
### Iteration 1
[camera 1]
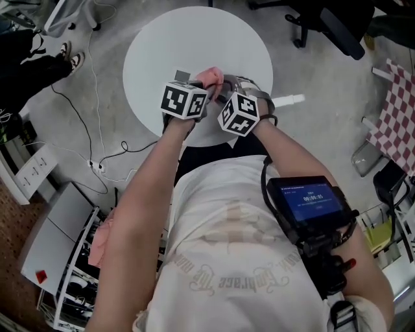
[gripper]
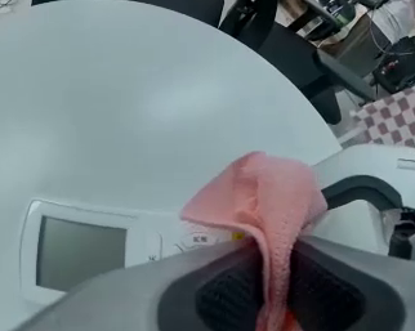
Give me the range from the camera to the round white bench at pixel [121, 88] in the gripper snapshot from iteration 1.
The depth is 141 millimetres.

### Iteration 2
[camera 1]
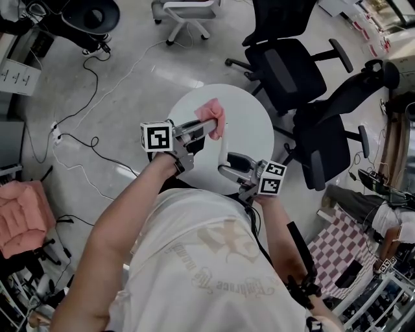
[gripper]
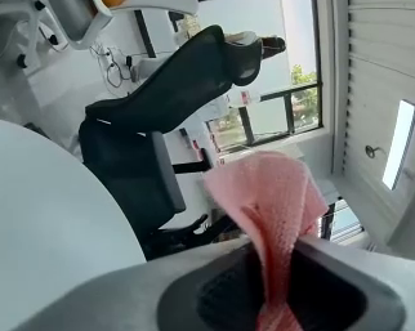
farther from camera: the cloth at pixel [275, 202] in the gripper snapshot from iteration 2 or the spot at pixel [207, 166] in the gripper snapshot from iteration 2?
The spot at pixel [207, 166] in the gripper snapshot from iteration 2 is further away.
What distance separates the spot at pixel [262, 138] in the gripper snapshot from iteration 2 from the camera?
Somewhere near 3559 millimetres.
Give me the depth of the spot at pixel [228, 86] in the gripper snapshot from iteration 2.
Depth: 1054 millimetres.
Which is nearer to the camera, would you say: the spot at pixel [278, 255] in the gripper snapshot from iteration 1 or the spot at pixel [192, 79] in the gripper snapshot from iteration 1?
the spot at pixel [278, 255] in the gripper snapshot from iteration 1
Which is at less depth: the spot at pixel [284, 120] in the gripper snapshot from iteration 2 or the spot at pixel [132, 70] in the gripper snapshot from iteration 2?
It looks like the spot at pixel [132, 70] in the gripper snapshot from iteration 2 is nearer.
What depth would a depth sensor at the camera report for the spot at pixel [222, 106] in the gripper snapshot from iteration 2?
Around 2654 millimetres.
